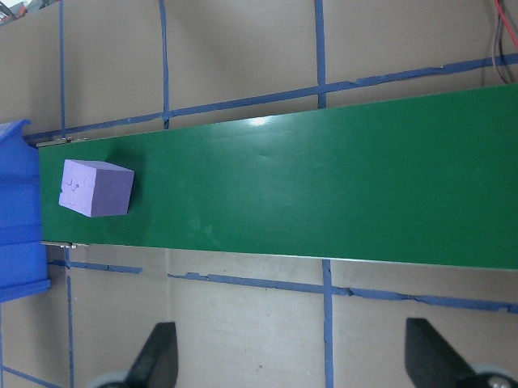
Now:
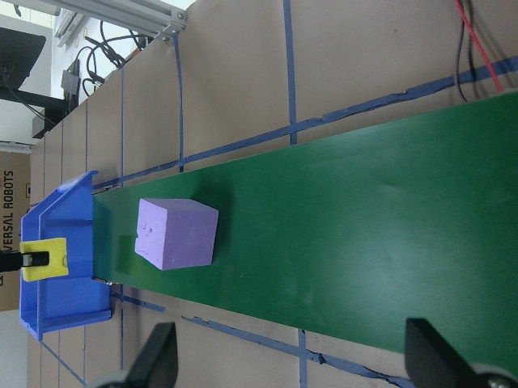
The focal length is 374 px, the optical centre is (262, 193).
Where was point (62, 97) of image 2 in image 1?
out of view
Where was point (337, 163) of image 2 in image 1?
[415, 122]
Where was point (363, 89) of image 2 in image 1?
[401, 60]
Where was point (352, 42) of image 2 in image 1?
[391, 16]
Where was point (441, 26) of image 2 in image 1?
[478, 16]
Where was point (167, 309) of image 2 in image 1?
[145, 269]
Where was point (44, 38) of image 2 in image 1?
out of view
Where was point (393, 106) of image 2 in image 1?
[430, 77]
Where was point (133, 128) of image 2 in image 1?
[83, 74]
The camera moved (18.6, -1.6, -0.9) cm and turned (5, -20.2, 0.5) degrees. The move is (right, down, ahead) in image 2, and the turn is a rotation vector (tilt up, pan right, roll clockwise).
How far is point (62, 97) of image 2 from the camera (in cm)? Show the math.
Match in image 1: out of view, so can't triangulate
Depth ≈ 137.2 cm
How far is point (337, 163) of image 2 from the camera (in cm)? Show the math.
Match in image 1: (415, 122)
Lens distortion: small
Without the rotation = (415, 122) rotated by (-5, 20.2, -0.5) degrees = (599, 140)
Disparity in x = 599 - 337 = 262 px
Pixels from centre = 599 - 262 = 337 px
Depth = (focal length * move right - pixels from centre * move ahead) / disparity = (374 * 18.6 - 337 * (-0.9)) / 262 = (6956.4 - (-303.3)) / 262 = 7259.7 / 262 = 27.7 cm
